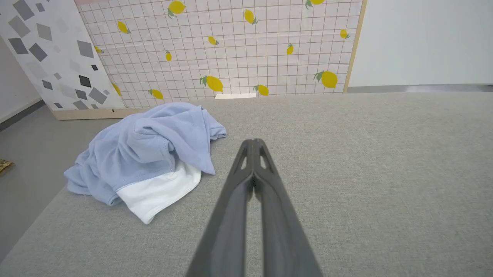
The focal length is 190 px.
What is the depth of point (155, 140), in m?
0.228
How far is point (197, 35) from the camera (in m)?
0.860
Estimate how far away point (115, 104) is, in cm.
112.0
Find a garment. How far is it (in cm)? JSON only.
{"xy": [150, 150], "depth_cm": 23.1}
